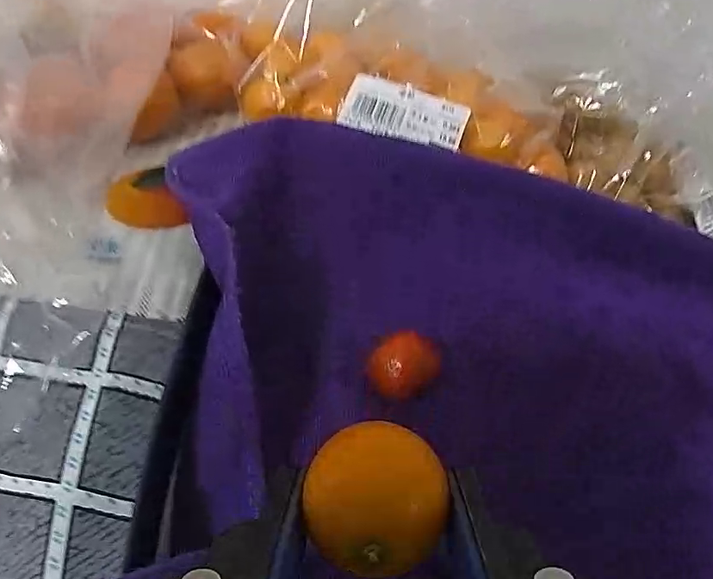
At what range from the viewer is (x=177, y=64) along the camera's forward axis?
0.799ft

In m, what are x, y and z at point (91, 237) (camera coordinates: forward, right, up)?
(0.188, -0.103, 0.022)

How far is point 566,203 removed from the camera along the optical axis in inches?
8.23

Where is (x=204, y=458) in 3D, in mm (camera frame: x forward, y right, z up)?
(131, -41, -44)

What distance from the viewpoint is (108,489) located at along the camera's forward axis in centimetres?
13.4

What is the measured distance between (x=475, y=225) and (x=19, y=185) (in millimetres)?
180

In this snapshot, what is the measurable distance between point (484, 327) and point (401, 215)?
5.4 centimetres

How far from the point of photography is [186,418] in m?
0.132

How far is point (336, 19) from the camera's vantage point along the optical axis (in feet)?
0.775

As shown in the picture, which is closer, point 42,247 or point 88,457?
point 88,457

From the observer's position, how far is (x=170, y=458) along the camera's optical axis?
0.407 feet

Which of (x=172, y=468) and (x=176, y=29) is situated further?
(x=176, y=29)

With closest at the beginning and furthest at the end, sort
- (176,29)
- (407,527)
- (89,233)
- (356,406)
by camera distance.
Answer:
(407,527)
(356,406)
(89,233)
(176,29)

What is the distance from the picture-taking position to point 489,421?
172 mm

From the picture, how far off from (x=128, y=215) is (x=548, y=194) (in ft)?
0.573

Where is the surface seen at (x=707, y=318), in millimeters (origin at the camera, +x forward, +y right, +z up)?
(223, 175, -10)

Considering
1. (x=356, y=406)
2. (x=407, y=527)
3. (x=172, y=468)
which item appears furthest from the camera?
(x=356, y=406)

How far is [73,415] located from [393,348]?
103 mm

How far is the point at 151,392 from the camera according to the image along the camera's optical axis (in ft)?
0.513

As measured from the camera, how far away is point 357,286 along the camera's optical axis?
196 millimetres

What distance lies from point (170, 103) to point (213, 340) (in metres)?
0.156

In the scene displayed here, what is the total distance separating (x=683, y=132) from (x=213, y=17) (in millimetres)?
263

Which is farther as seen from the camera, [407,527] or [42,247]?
[42,247]
